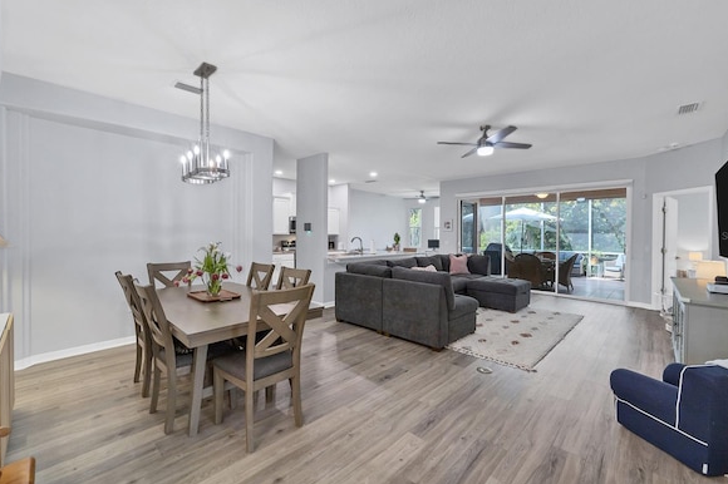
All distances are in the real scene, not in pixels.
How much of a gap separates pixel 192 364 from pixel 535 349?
3.53m

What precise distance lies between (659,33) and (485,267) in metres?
5.09

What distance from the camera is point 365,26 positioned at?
7.32 ft

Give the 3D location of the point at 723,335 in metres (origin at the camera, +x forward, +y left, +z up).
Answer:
(2.69, -2.93, -0.76)

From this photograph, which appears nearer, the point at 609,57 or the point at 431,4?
the point at 431,4

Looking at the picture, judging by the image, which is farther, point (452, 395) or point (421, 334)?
point (421, 334)

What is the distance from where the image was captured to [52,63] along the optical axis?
2.78 metres

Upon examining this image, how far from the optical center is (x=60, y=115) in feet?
10.6

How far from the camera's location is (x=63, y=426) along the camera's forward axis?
2300 millimetres

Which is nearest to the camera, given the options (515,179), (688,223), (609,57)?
(609,57)

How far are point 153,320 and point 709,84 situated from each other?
203 inches

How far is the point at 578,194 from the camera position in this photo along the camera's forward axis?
6.97 m

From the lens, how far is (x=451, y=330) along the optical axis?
3885 millimetres

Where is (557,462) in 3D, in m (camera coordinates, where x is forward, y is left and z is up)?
(2.00, -1.16, -1.32)

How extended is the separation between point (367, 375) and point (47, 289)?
133 inches

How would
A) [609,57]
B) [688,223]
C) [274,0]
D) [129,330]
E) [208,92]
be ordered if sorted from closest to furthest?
1. [274,0]
2. [609,57]
3. [208,92]
4. [129,330]
5. [688,223]

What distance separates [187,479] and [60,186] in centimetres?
330

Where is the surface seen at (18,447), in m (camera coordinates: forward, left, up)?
(2.10, 2.16, -1.28)

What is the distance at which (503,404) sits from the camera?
265 cm

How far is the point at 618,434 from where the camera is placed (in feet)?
7.41

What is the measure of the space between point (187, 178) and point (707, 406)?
161 inches

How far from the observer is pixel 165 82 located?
122 inches

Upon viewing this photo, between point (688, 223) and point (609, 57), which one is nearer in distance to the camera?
point (609, 57)
